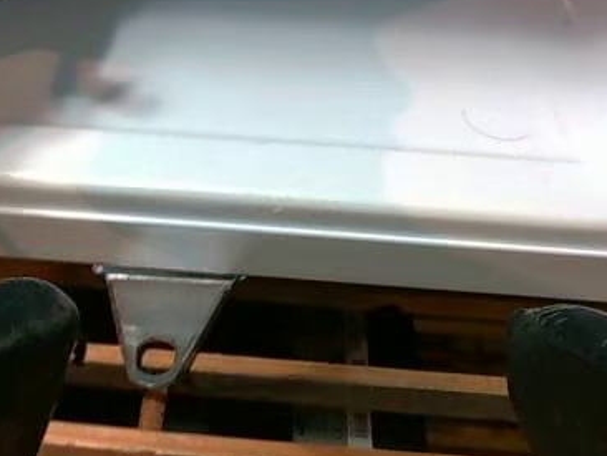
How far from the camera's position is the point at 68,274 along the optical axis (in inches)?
8.53

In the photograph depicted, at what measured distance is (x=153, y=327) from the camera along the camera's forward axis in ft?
0.67

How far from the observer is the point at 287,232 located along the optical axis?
201 millimetres

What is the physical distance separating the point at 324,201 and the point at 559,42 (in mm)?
129

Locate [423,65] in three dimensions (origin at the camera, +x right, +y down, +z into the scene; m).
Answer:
(0.043, -0.059, 0.254)

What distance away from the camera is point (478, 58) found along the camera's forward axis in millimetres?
259

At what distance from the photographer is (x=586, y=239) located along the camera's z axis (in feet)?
0.67

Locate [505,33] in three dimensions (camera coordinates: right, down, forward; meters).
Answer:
(0.077, -0.075, 0.273)

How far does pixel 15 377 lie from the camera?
0.07m

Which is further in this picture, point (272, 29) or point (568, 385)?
point (272, 29)

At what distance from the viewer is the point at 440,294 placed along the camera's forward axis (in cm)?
22.4

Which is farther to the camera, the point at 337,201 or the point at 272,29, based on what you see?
the point at 272,29

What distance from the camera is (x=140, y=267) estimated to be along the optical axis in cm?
20.9

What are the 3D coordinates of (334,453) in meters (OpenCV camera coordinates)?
(0.008, 0.062, 0.182)

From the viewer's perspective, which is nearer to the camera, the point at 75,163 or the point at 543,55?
the point at 75,163

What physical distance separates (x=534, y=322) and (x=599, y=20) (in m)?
0.22

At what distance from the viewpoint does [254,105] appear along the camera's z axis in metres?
0.23

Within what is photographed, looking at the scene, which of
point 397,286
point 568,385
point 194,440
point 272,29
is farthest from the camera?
point 272,29

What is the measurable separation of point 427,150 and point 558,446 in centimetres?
13.6

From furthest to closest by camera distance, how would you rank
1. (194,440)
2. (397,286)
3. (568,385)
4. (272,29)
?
(272,29)
(397,286)
(194,440)
(568,385)

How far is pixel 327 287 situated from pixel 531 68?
11.2 cm

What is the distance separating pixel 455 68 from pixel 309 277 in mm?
98

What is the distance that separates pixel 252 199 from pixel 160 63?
3.10 inches
